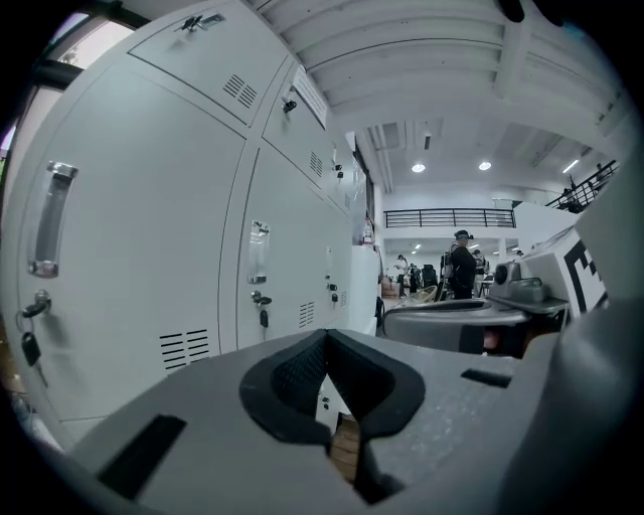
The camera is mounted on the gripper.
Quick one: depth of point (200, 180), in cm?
Somewhere near 16.3cm.

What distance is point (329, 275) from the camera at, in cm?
That's 52.0cm.

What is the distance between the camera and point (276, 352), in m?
Estimated at 0.070m.

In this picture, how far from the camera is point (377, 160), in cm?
The camera is 461.8cm from point (377, 160).

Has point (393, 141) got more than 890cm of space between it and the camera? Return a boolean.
false

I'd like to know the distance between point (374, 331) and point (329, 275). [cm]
~79.6cm

